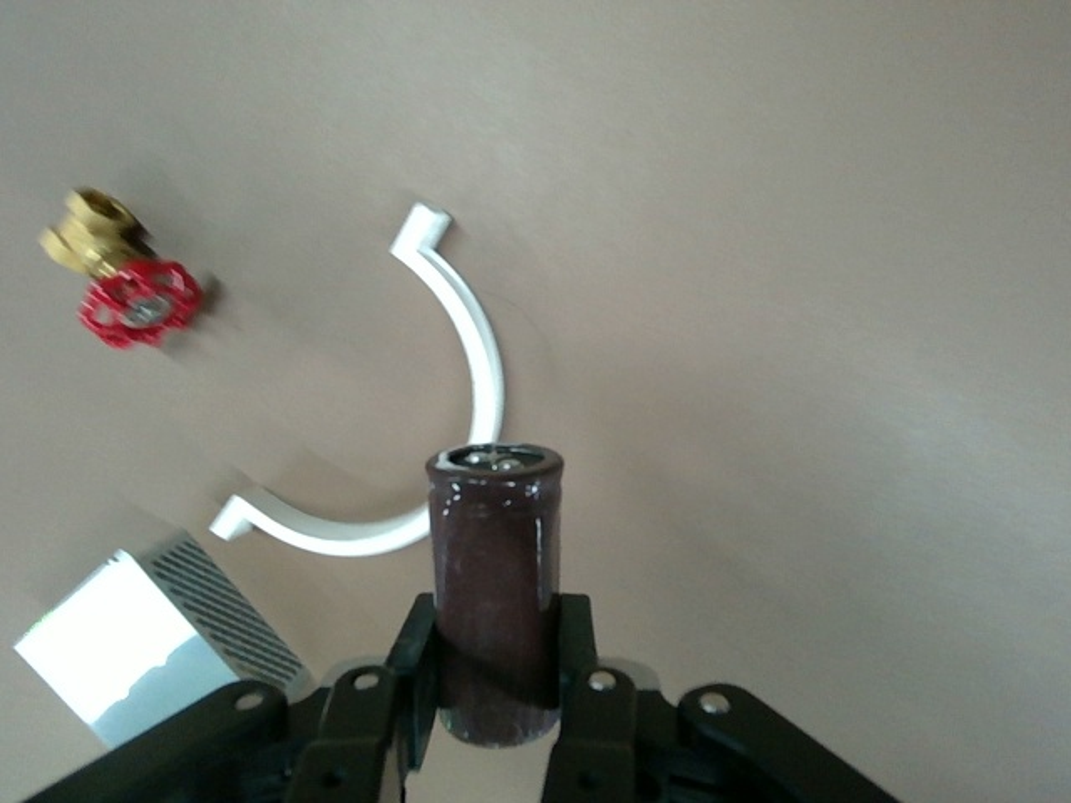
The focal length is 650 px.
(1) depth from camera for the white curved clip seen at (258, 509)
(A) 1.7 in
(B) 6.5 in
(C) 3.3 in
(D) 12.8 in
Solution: D
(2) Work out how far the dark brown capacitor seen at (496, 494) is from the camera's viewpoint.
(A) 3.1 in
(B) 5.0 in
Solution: B
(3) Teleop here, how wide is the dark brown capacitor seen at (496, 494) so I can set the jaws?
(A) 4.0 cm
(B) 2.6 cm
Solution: B
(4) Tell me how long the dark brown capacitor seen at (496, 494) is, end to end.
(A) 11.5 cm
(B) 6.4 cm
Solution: B
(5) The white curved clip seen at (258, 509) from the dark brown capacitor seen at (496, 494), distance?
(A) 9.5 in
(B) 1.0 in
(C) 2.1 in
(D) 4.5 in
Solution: A
